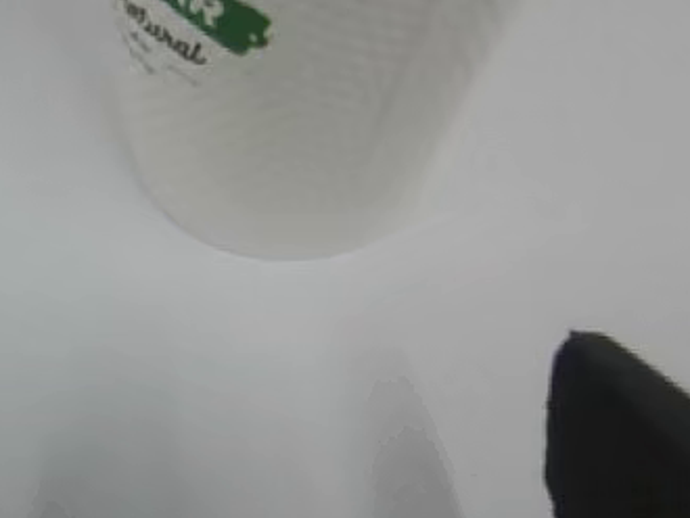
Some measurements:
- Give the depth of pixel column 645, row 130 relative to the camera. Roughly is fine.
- 22cm.
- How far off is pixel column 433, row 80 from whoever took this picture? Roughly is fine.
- 15cm.
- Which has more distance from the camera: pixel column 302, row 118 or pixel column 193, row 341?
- Pixel column 193, row 341.
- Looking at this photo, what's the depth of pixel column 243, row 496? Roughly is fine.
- 16cm.
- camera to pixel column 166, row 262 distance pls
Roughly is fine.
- 18cm.
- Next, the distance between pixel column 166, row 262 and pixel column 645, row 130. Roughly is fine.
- 11cm.
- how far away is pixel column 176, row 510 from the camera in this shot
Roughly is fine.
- 16cm.
